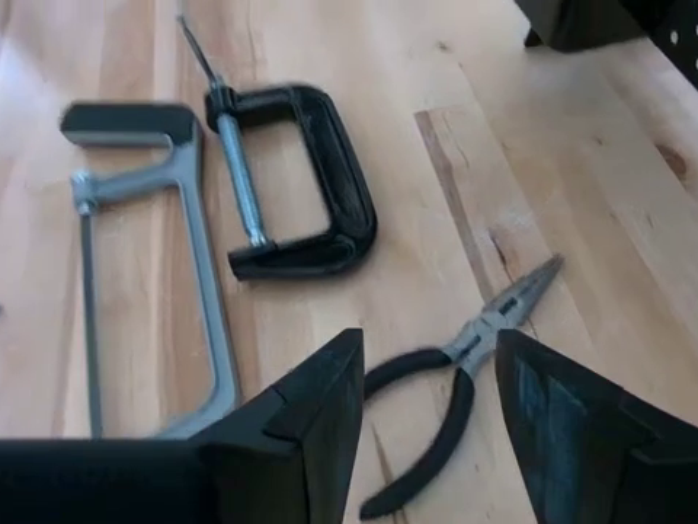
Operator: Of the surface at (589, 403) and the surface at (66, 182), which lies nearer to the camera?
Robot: The surface at (589, 403).
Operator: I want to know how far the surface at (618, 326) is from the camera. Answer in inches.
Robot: 8.7 inches.
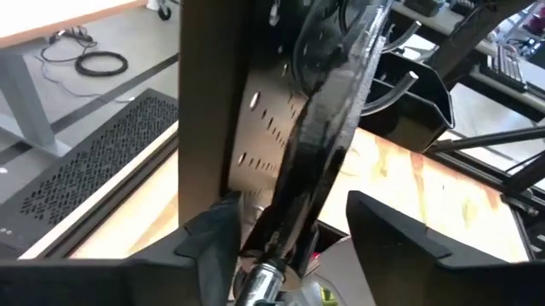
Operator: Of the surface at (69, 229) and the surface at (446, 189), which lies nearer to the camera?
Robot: The surface at (69, 229).
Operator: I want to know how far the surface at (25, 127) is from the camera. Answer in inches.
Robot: 45.0 inches.
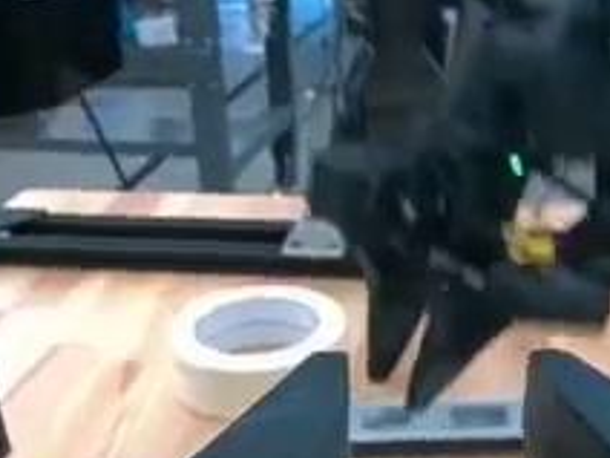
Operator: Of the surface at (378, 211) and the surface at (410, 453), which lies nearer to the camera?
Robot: The surface at (378, 211).
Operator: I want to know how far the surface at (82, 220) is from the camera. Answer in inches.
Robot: 33.8 inches.
